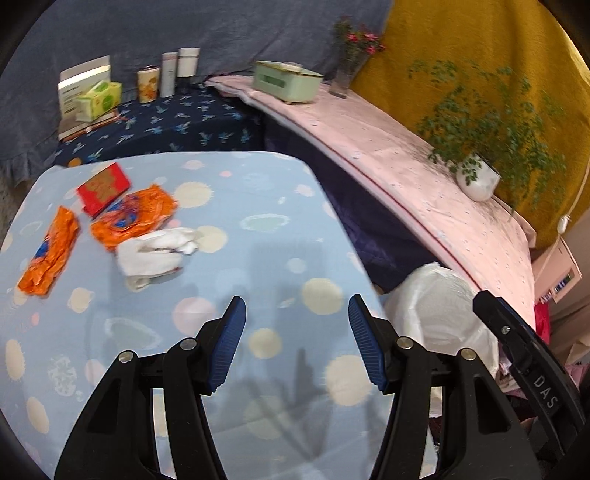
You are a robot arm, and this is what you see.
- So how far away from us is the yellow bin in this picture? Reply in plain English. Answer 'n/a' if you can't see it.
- n/a
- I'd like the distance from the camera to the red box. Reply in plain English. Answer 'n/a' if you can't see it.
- Its depth is about 24.3 cm.
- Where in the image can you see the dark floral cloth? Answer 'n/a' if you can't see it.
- [177, 126]
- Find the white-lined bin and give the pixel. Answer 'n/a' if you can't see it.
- [439, 307]
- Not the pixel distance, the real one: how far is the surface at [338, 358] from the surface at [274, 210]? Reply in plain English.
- Around 22.8 cm, point to point.
